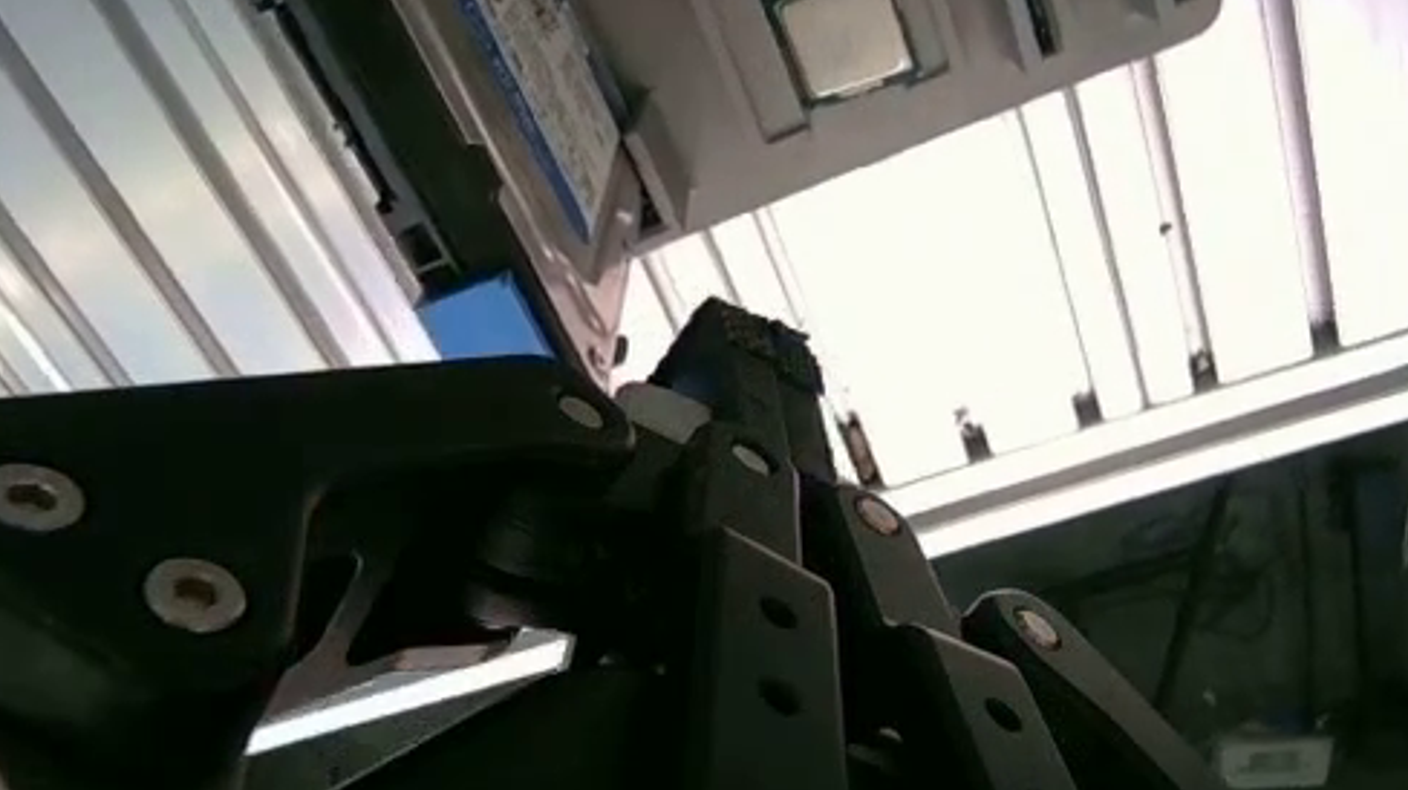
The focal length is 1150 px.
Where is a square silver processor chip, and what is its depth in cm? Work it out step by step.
Location: (841, 24)
Opposite edges: (791, 53), (897, 14)
Size in the image = sqrt((897 - 791)**2 + (53 - 14)**2) = 113 px
Actual size ~ 3.1 cm
Depth = focal length * actual size / size in the image = 1150 * 3.1 / 113 = 31.5 cm
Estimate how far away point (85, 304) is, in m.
0.40
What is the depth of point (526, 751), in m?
0.08
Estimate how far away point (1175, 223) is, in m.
0.37
